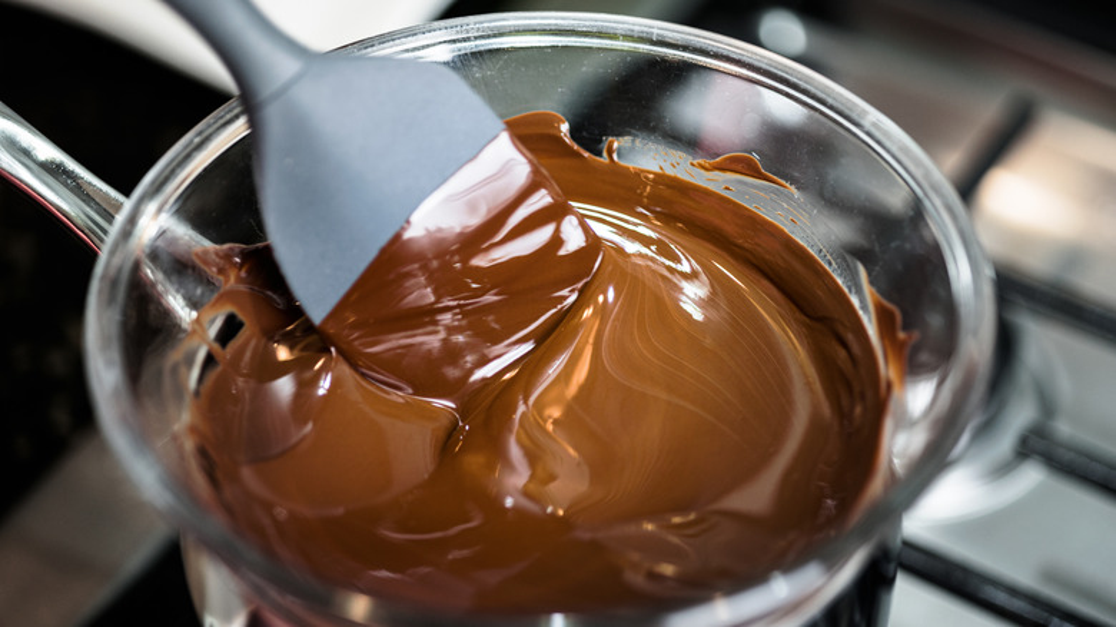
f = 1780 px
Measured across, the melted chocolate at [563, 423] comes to 140 millimetres.
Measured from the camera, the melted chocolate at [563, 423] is 363 millimetres away.
